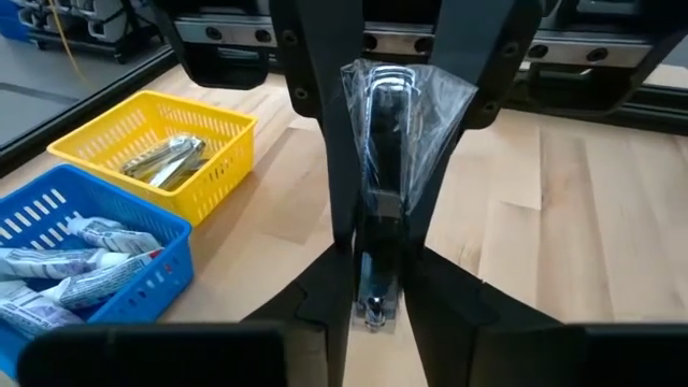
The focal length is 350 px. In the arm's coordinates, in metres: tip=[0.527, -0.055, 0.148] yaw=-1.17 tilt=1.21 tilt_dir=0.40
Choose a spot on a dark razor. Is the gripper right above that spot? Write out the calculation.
Dark razor: pixel (378, 161)
Spot straight below the gripper: (379, 257)
Error right in the image ≈ -0.002 m
Error up in the image ≈ 0.003 m
Image right, in the arm's axes = (cos(yaw), sin(yaw)) = (cos(-1.17), sin(-1.17)) = (0.390, -0.921)
Image up, in the arm's axes = (-sin(yaw), cos(yaw)) = (0.921, 0.390)
Move = error right × image right + error up × image up = -0.002 × (0.390, -0.921) + 0.003 × (0.921, 0.390) = (0.002, 0.003) m
Goal = tip + move = (0.527, -0.055) + (0.002, 0.003) = (0.529, -0.052) m
Distance to move = √(0.002² + 0.003²) = 0.004 m
Lined up (within 0.02 m)? 0.004 < 0.02, so yes
